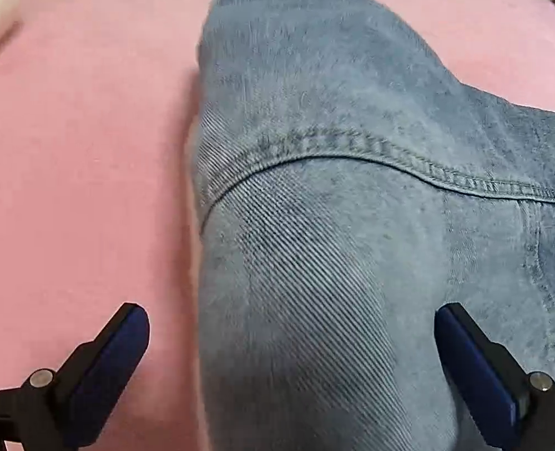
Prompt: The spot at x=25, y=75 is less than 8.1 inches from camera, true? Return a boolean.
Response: false

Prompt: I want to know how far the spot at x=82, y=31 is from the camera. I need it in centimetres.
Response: approximately 36.3 centimetres

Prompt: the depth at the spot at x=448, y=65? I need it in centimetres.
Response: approximately 37.9 centimetres

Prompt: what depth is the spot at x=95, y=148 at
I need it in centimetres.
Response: approximately 26.2 centimetres

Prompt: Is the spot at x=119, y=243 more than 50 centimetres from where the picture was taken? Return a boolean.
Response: false

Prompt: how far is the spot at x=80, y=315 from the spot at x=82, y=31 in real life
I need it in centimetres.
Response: approximately 39.3 centimetres

